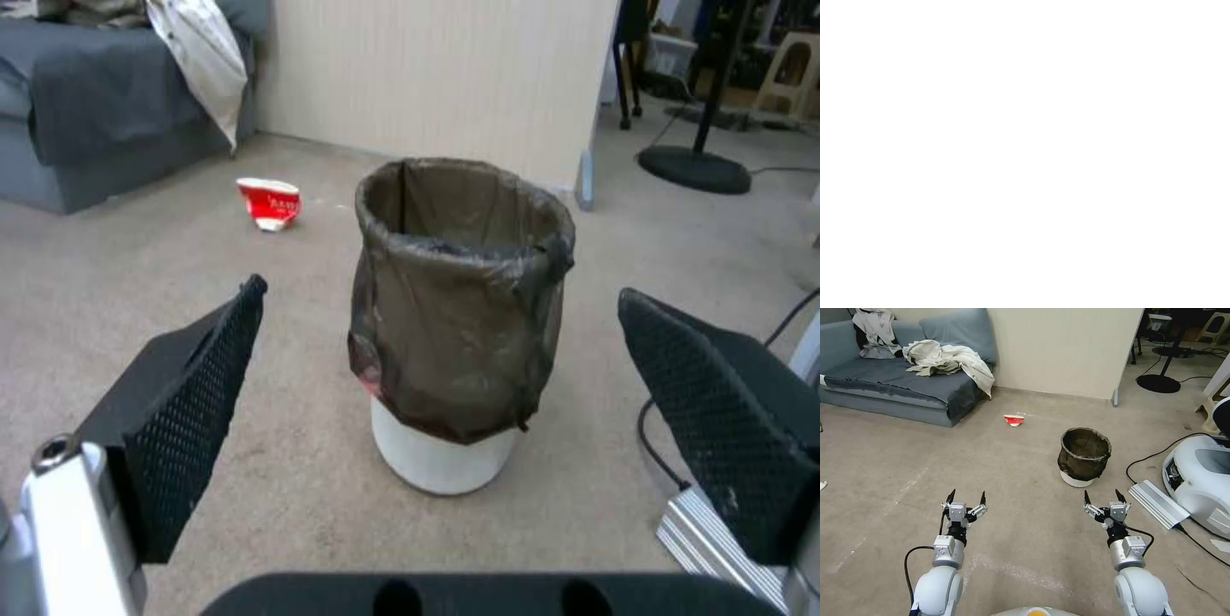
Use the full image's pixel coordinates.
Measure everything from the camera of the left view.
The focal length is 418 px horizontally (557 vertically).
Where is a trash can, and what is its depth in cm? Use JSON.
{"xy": [462, 316], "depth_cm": 38.8}
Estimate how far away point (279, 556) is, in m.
0.41
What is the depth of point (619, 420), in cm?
60.4
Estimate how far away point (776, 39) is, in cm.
360.5
